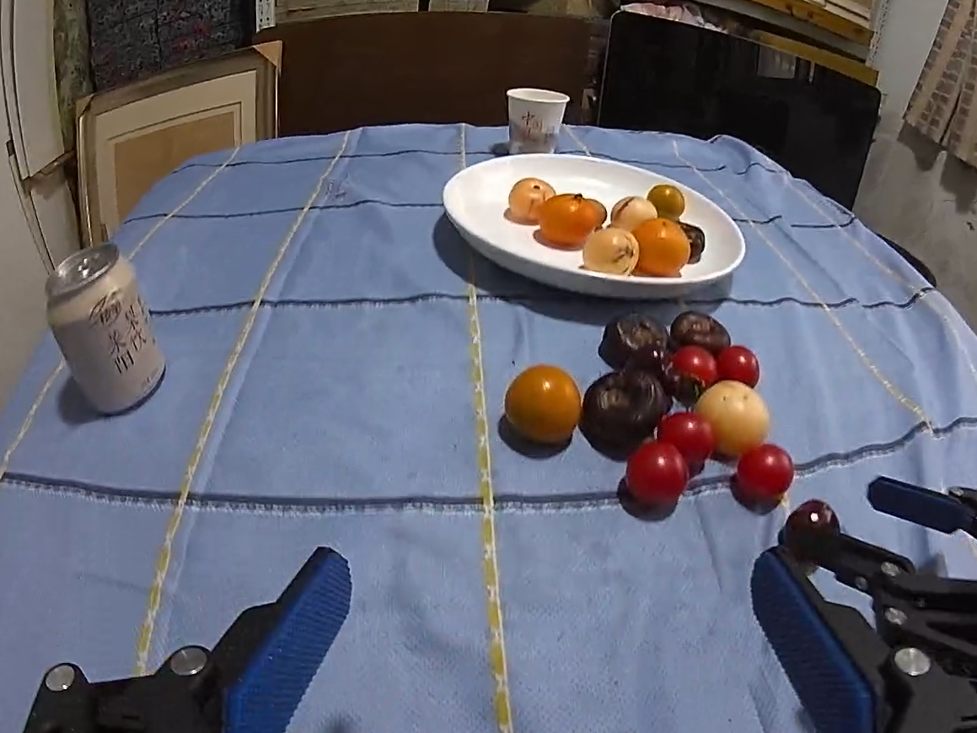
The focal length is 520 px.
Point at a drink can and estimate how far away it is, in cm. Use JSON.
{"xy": [128, 376], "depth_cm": 22.9}
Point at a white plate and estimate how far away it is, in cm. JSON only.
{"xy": [475, 193], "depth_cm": 42.1}
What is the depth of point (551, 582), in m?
0.212
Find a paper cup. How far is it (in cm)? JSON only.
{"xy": [536, 110], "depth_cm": 50.8}
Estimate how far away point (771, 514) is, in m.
0.248
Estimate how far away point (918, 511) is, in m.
0.201
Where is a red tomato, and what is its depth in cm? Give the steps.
Location: (657, 471)
Edge pixels: (657, 440), (657, 503)
Size in pixels = 503 - 440 = 63 px
True size ≈ 3.0 cm
Depth = focal length × true size / size in pixels = 520 × 3.0 / 63 = 24.8 cm
